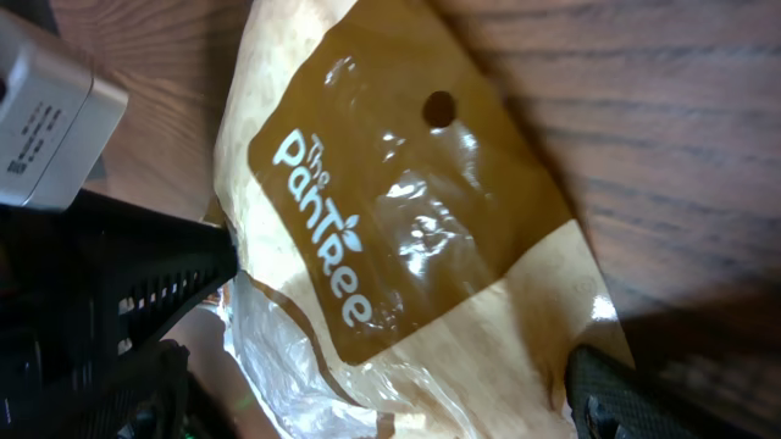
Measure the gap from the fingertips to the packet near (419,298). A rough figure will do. It's 2 cm.
